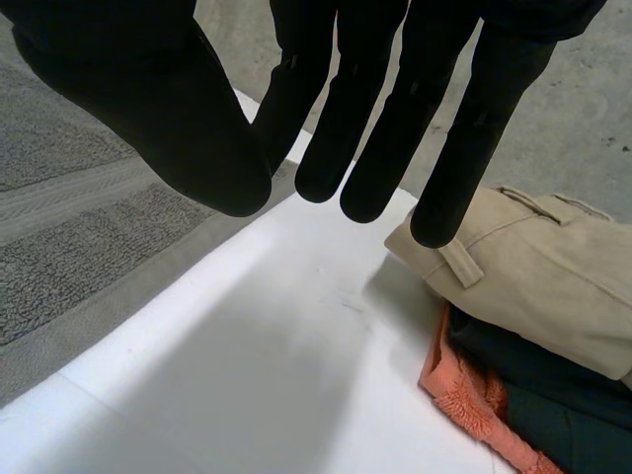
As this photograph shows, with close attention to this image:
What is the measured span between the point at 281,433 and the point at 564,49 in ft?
1.922

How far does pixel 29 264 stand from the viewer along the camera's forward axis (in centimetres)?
19.0

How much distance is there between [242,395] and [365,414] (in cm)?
7.3

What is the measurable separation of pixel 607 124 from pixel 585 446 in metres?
0.477

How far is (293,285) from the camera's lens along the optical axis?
27.6cm

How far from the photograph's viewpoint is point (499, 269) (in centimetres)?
22.1

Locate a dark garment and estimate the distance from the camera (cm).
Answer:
(553,395), 23.6 cm

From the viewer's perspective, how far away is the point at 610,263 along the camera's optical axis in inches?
8.33

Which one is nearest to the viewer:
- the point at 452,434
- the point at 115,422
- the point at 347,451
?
the point at 115,422

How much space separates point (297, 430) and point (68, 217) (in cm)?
17.5

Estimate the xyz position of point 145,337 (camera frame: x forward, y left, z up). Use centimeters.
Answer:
(19.0, 8.2, -5.1)

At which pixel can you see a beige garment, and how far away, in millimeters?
(553, 276), 213 millimeters

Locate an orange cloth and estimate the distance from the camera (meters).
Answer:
(464, 390), 0.246 meters

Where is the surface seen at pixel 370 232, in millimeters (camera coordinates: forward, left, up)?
(413, -62, 1)

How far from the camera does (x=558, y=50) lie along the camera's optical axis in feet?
1.688

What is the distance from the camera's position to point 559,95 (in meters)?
0.533

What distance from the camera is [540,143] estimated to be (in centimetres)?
56.3

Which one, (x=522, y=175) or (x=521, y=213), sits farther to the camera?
(x=522, y=175)

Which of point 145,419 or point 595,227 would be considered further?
point 595,227

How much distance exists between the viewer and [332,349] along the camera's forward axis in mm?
245
